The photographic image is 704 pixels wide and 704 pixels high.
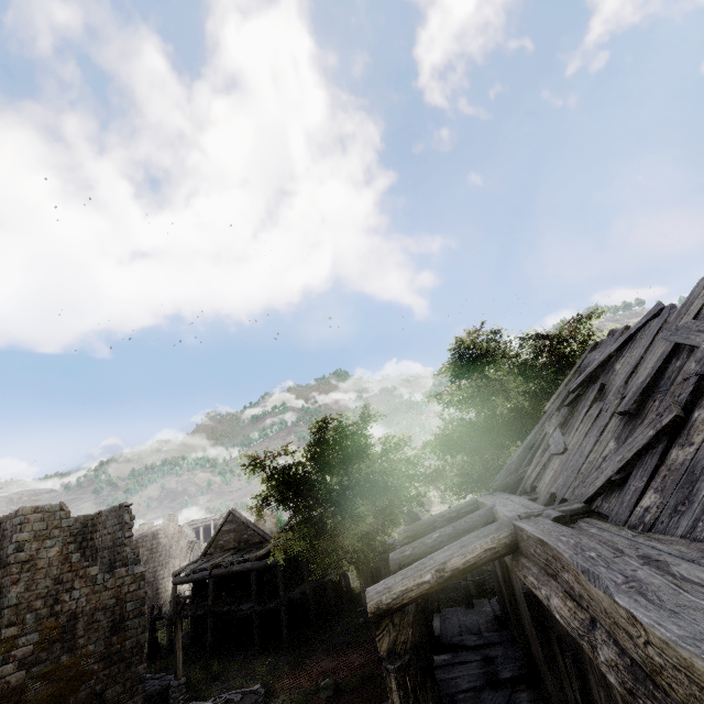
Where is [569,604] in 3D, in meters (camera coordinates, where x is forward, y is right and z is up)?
(3.34, 2.06, -2.40)

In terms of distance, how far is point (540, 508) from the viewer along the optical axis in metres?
5.14

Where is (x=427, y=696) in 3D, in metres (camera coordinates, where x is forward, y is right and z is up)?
(6.50, 1.39, -6.37)

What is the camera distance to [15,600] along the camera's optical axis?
15508 mm

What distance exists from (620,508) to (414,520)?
6.01m

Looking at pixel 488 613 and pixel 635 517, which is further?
pixel 488 613

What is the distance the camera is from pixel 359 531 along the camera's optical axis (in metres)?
14.2

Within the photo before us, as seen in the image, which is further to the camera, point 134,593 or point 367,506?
point 134,593

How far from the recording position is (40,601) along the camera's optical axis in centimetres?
1614

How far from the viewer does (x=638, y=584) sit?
2459 millimetres

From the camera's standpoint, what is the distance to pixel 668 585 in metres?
2.36

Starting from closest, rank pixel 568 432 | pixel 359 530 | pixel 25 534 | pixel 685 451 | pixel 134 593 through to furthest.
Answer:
pixel 685 451
pixel 568 432
pixel 359 530
pixel 25 534
pixel 134 593

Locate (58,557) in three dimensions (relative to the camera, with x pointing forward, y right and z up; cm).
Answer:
(1725, -1437, -1005)

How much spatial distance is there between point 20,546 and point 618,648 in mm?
23090

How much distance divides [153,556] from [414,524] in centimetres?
4480

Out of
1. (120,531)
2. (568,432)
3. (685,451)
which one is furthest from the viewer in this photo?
(120,531)

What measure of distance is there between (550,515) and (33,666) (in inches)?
887

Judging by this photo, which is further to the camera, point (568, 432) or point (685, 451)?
point (568, 432)

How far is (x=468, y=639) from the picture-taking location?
847 cm

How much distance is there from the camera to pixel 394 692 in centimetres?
476

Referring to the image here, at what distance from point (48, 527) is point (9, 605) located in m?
3.14

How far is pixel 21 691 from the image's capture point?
14.6 m

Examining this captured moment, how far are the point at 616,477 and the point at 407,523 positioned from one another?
19.6 ft
